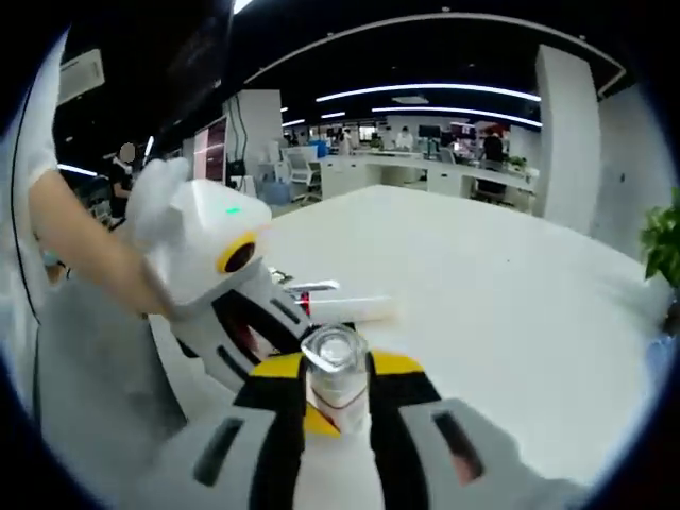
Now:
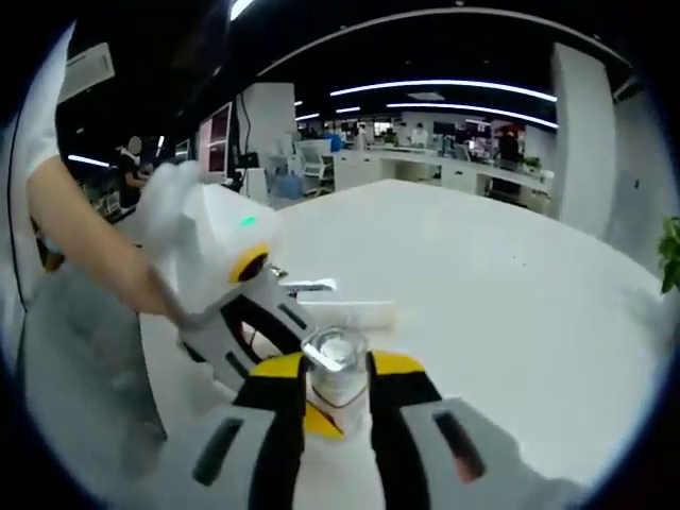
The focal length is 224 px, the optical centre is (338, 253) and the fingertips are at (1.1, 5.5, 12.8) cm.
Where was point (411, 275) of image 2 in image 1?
[405, 274]
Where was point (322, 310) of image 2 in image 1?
[320, 308]
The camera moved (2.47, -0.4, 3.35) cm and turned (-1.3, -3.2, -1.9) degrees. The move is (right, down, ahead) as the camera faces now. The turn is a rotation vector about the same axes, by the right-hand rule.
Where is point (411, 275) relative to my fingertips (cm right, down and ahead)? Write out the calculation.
In image 1: (405, 274)
Lens distortion: small
Corrected for the turn = (405, 274) rotated by (1.3, 3.2, 1.9) degrees = (418, 272)
Disparity in x = 418 − 411 = 7 px, too small to triangulate
Depth ≈ 35.7 cm
Right of the camera ≈ 12.3 cm
Down from the camera ≈ 3.6 cm
From the fingertips = (right, down, depth) − fingertips = (12.3, 3.6, 35.7) − (1.1, 5.5, 12.8) = (11.2, -1.9, 22.9) cm
If I closed now, would that point be between the fingertips? no
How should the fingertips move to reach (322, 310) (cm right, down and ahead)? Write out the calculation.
In image 1: (320, 308)
Lens distortion: small
Corrected for the turn = (320, 308) rotated by (1.3, 3.2, 1.9) degrees = (331, 302)
Disparity in x = 331 − 322 = 9 px, too small to triangulate
Depth ≈ 25.1 cm
Right of the camera = (x − centre x) × depth / focal length = (322 − 338) × 25.1 / 224 = -1.8 cm
Down from the camera = (y − centre y) × depth / focal length = (310 − 253) × 25.1 / 224 = 6.4 cm
From the fingertips = (right, down, depth) − fingertips = (-1.8, 6.4, 25.1) − (1.1, 5.5, 12.8) = (-2.9, 0.9, 12.3) cm
If I closed now, would that point be between the fingertips? no
